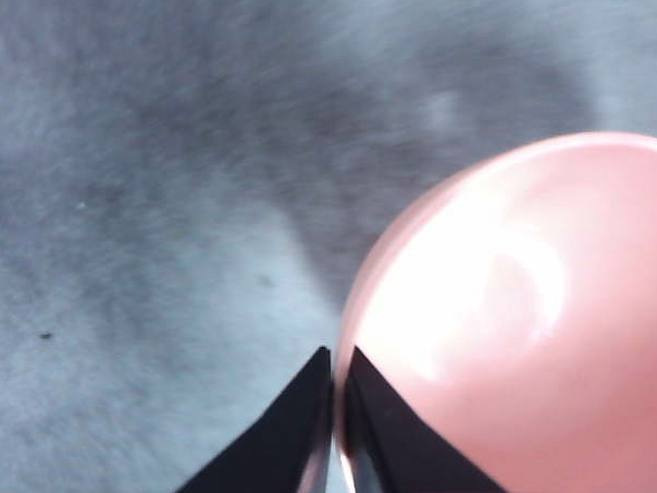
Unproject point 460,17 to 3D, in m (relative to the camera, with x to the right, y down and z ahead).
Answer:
(0.045, -0.077, 0.166)

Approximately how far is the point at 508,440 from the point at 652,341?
54mm

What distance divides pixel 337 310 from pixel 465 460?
0.361 feet

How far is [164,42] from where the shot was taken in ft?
0.51

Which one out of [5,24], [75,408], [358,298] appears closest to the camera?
[358,298]

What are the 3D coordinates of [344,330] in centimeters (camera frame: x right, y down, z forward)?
(0.4, 1.9, 11.2)

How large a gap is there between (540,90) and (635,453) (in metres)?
0.12

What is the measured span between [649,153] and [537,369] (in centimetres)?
8.1

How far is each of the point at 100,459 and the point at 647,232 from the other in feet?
0.64

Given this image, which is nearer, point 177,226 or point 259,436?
point 259,436

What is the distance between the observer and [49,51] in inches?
5.92

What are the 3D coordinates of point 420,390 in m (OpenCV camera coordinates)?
(0.030, 0.048, 0.163)

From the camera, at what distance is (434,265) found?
0.16m

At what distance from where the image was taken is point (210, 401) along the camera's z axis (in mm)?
183

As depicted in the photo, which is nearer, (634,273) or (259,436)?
(259,436)

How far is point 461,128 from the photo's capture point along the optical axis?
0.573 feet

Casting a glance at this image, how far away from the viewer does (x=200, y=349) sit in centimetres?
17.8

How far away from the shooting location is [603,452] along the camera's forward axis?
0.15 metres

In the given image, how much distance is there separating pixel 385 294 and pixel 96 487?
0.422 feet

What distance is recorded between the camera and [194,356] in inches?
7.01

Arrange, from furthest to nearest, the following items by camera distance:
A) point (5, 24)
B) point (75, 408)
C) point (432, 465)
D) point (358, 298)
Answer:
1. point (75, 408)
2. point (5, 24)
3. point (358, 298)
4. point (432, 465)

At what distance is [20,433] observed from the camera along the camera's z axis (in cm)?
17.4

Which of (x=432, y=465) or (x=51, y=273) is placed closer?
(x=432, y=465)
